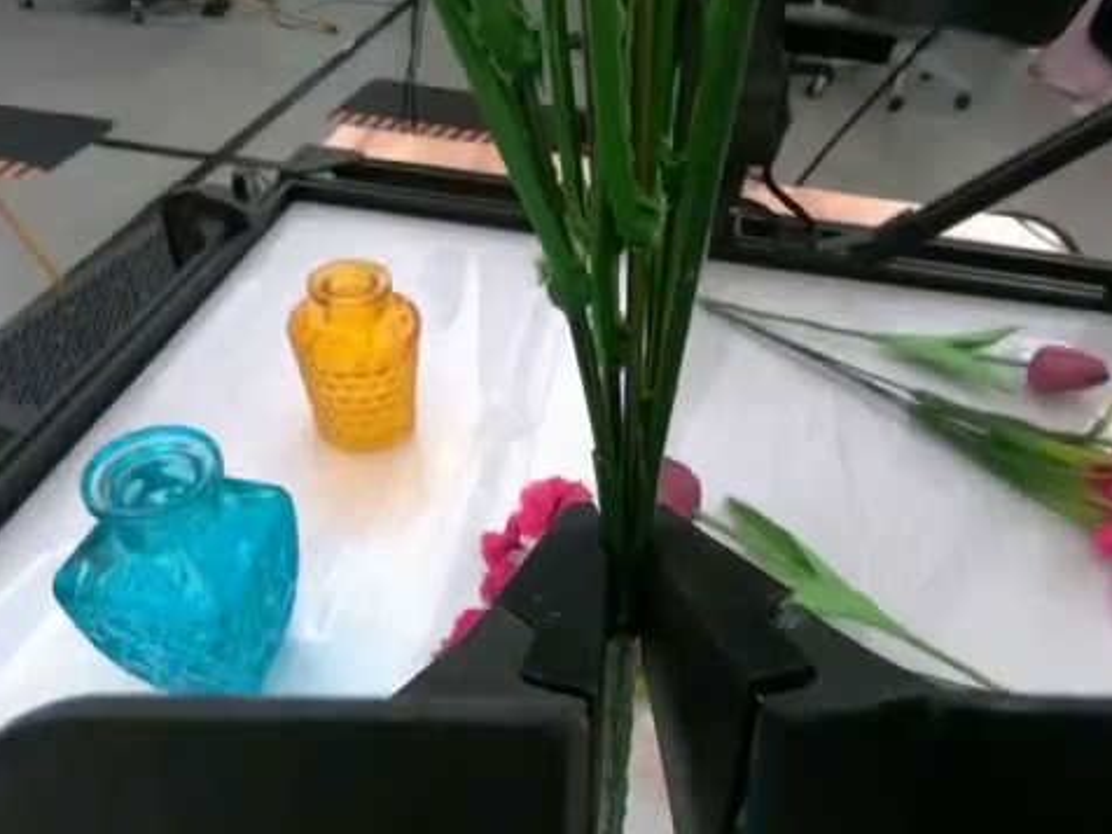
Input: Would you mind estimating how wide the yellow vase seen at 356,351 is? Measure in m.
Output: 0.070
Input: Work out how long the yellow vase seen at 356,351 is. Measure in m.
Output: 0.117
Input: What's the distance between the bundled green stems seen at 617,272 and the yellow vase seen at 356,351? Measure in m.
Output: 0.361
